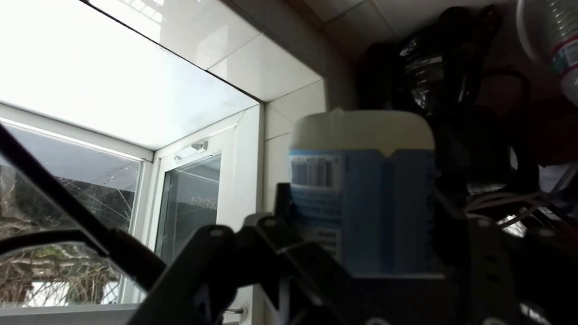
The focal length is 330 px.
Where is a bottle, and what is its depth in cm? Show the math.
Position in the image: (361, 181)
Edge pixels: (292, 199), (431, 190)
Size in the image = √((431 - 292)² + (199 - 190)²) = 139 px
True size ≈ 5.6 cm
Distance = focal length · true size / size in the image = 330 · 5.6 / 139 = 13.3 cm
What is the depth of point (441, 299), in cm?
8.7
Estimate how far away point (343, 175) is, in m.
0.128
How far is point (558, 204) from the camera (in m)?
0.603
